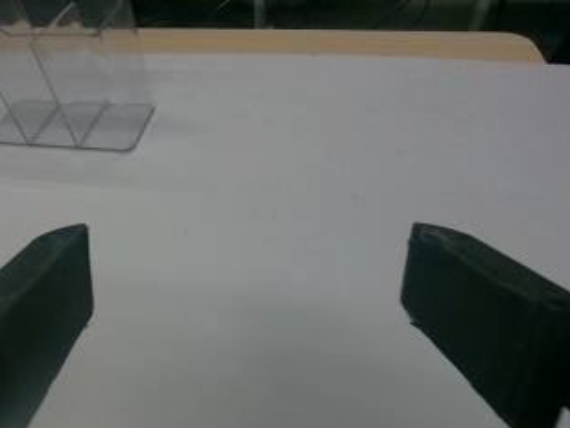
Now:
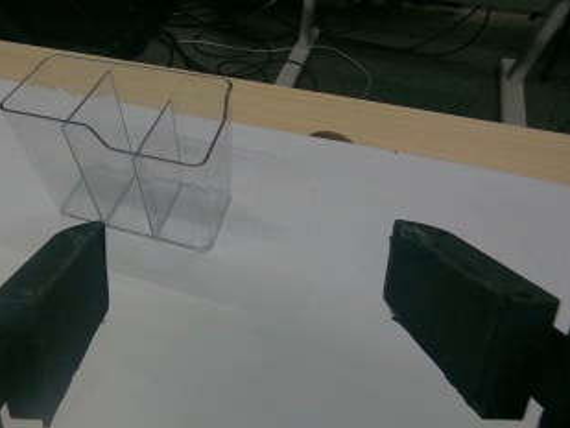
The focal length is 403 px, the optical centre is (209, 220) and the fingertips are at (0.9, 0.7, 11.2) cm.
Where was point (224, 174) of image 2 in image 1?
[138, 80]
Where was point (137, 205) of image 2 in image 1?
[60, 125]
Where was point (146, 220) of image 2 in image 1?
[69, 135]
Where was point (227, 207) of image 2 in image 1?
[150, 116]
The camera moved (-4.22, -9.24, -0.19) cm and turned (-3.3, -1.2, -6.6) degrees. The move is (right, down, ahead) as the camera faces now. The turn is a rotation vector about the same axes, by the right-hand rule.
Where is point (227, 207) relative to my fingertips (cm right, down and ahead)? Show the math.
In image 1: (150, 116)
Lens distortion: small
With the camera's turn undone = (150, 116) rotated by (3.3, 1.2, 6.6) degrees = (171, 85)
Parallax in y = 85 - 207 = -122 px
Pixels from centre = 85 - 220 = -135 px
Depth = (focal length · move down - pixels from centre · move ahead) / parallax = (403 · (-9.24) - (-135) · (-0.19)) / (-122) = (-3723.72 - 25.65) / (-122) = -3749.37 / (-122) = 30.7 cm
Right of the camera = (x - centre x) · depth / focal length = (227 - 209) · 30.7 / 403 = 1.4 cm
Down from the camera = (y - centre y) · depth / focal length = (207 - 220) · 30.7 / 403 = -1.0 cm
From the fingertips = (right, down, depth) - fingertips = (1.4, -1.0, 30.7) - (0.9, 0.7, 11.2) = (0.5, -1.7, 19.5) cm
Between the fingers? no
